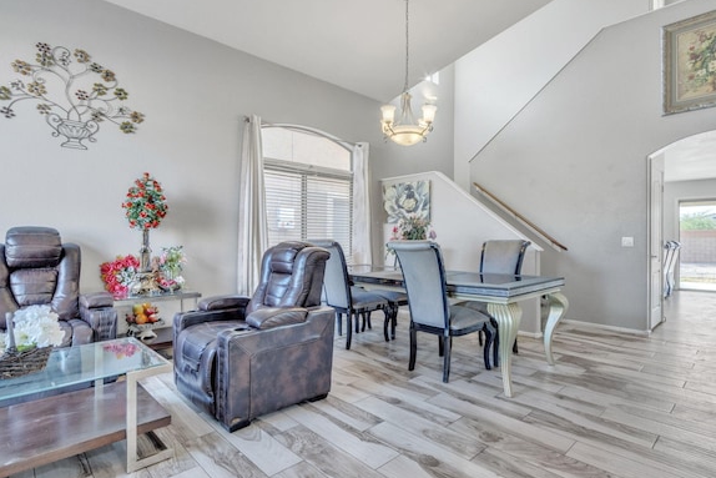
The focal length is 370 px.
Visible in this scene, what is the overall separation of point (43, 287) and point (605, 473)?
4092 millimetres

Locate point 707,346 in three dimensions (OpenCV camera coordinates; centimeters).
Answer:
(381, 117, 398)

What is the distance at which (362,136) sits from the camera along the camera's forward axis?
6021mm

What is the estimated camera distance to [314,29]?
14.5 feet

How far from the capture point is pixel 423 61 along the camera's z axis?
5.27 meters

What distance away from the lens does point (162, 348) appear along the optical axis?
12.0 feet

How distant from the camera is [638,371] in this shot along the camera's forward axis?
3.25 meters

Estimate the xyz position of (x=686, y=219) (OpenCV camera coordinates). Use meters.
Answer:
(8.02, -0.48, 9.01)

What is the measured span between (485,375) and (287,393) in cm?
172

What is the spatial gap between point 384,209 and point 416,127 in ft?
8.15

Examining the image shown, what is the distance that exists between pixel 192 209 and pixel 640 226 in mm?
5434

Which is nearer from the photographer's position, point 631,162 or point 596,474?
point 596,474

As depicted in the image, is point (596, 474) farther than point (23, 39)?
No

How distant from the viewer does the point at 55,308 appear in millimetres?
2966

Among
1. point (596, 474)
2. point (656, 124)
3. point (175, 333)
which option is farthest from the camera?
point (656, 124)

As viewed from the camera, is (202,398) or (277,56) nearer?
(202,398)

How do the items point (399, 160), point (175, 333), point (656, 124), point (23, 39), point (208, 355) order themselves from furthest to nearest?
point (399, 160), point (656, 124), point (23, 39), point (175, 333), point (208, 355)

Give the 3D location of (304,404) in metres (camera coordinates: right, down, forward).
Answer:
(-0.38, 1.17, 2.56)

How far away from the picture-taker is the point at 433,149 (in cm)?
711

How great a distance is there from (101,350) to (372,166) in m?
4.70

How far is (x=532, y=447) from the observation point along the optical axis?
2019mm

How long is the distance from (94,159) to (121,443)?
2.74m

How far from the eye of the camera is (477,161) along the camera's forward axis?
643 centimetres
